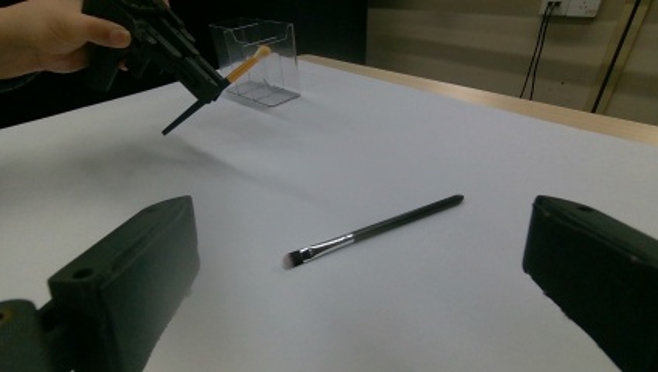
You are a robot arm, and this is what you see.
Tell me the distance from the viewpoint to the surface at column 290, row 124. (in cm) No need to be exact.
I'd estimate 43cm.

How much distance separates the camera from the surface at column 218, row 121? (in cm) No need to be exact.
Roughly 45cm.

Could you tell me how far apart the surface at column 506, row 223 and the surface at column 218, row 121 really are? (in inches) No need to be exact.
About 14in apart.

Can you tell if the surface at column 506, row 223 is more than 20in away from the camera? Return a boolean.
false

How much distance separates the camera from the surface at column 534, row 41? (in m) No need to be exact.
Approximately 1.27m.

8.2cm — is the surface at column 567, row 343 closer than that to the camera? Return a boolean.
false

